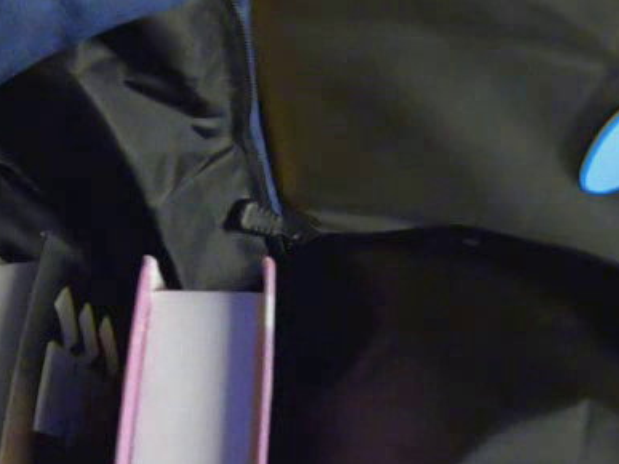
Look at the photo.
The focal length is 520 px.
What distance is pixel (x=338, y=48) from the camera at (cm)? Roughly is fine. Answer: 39 cm
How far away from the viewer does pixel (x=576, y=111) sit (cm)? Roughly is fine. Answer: 40 cm
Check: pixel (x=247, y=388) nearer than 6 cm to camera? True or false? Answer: false
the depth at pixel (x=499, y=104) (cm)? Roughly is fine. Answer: 41 cm
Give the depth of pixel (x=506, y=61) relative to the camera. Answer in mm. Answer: 368 mm
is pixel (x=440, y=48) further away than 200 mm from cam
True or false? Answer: true
